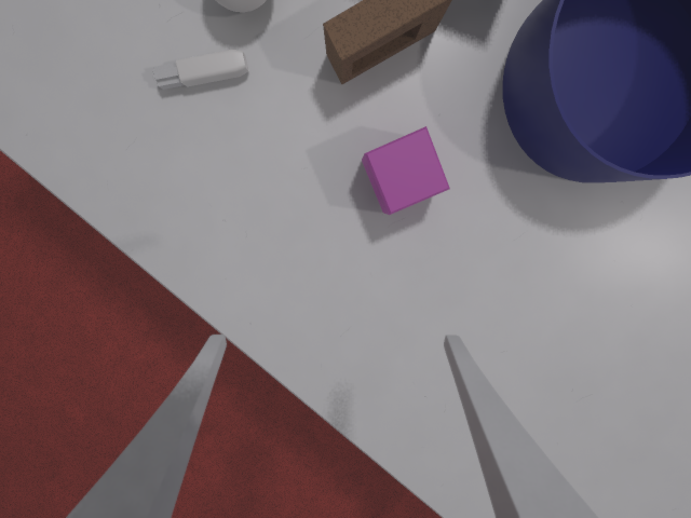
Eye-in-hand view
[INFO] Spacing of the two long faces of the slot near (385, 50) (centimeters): 2.2
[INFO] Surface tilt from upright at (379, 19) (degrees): 90
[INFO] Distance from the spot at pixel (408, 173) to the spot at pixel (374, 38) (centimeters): 7.3
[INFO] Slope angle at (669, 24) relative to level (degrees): 0
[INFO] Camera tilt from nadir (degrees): 9
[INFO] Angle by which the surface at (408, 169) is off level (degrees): 0
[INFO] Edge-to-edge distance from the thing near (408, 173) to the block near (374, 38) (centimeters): 4.9
